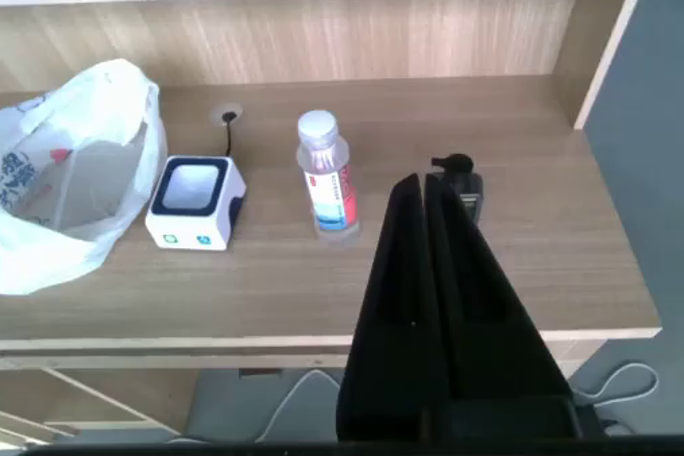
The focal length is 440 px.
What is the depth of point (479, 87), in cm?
77.4
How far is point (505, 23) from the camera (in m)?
0.681
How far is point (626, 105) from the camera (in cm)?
167.9
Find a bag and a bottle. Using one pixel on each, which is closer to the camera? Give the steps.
Bag: at (58, 159), depth ≈ 68.3 cm
Bottle: at (323, 150), depth ≈ 44.7 cm
Compare the depths: 44.7 < 68.3
Answer: bottle
